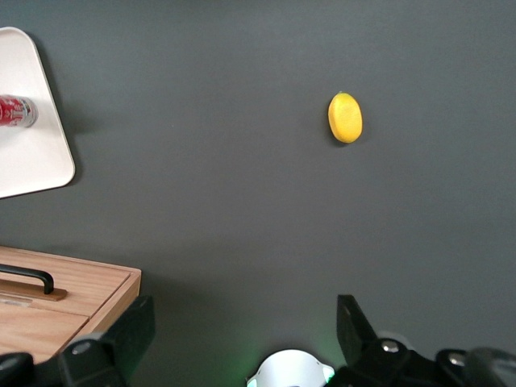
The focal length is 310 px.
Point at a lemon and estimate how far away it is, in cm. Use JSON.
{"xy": [344, 116], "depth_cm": 51.2}
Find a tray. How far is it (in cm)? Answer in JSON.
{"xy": [36, 161], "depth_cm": 53.9}
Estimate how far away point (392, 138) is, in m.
0.560
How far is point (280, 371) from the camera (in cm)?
61.2
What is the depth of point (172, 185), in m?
0.560
